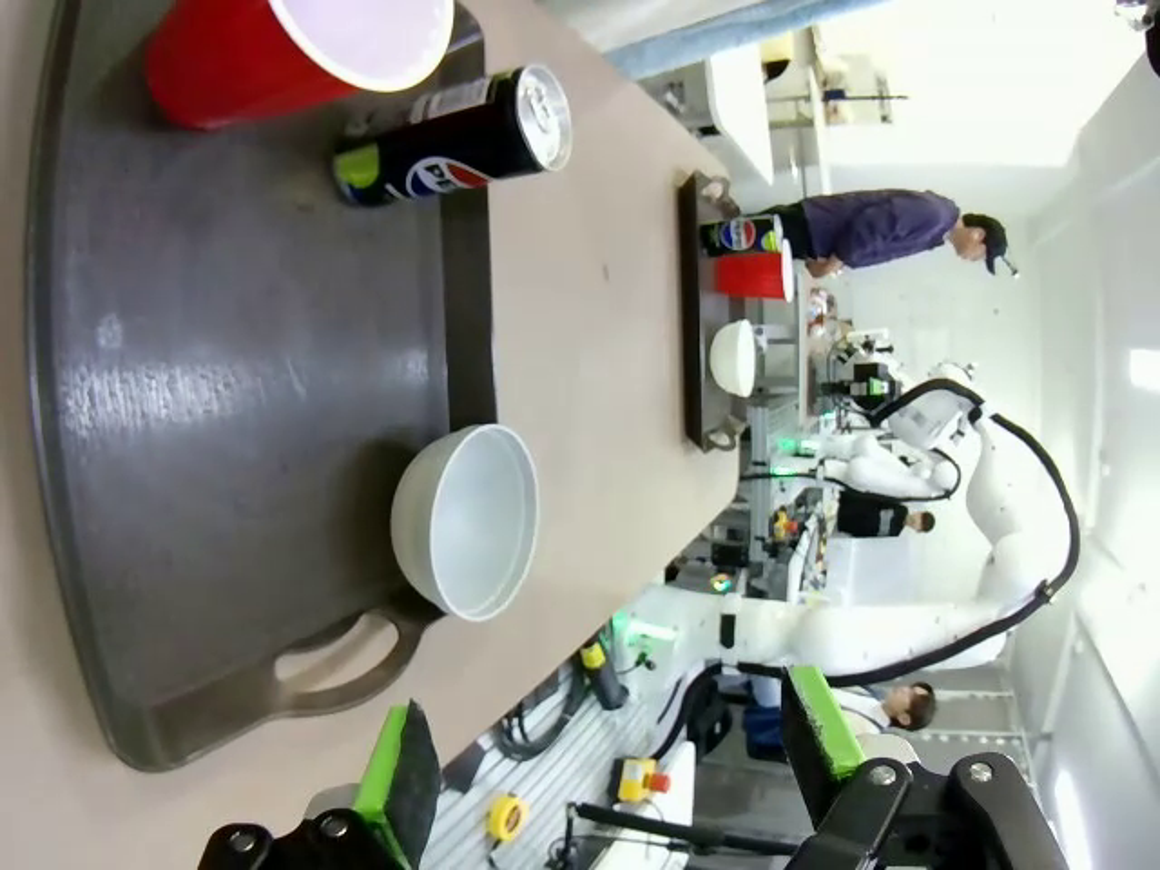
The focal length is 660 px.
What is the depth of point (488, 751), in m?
0.73
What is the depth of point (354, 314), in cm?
32.7
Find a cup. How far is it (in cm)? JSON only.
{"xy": [290, 55], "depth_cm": 16.1}
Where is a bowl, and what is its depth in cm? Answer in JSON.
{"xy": [468, 522], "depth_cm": 40.7}
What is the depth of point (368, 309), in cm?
33.5
